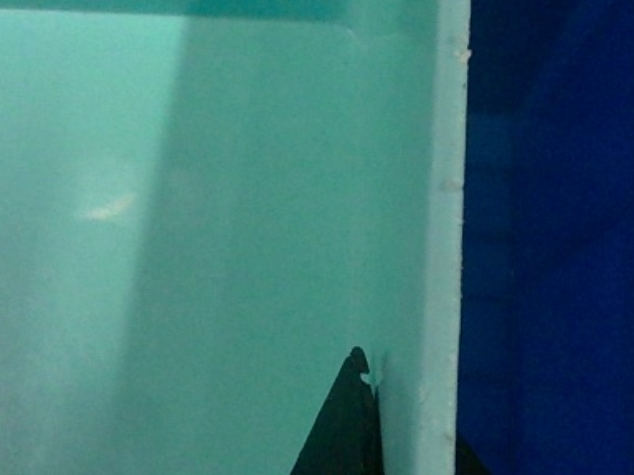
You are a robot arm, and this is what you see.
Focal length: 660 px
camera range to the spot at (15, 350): 16.5 centimeters.
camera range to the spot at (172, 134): 17.8 centimeters.
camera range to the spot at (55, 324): 16.7 centimeters.
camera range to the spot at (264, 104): 18.0 centimeters.
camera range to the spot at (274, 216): 17.3 centimeters.
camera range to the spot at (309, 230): 17.3 centimeters.
